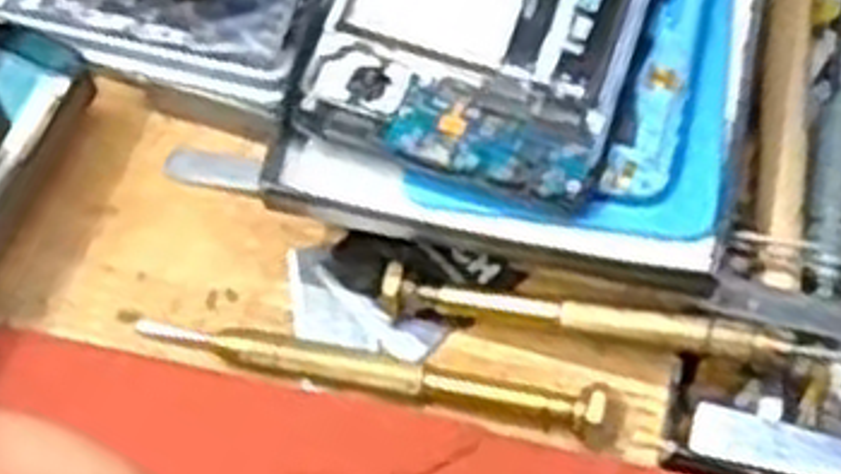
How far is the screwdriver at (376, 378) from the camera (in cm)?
38.2
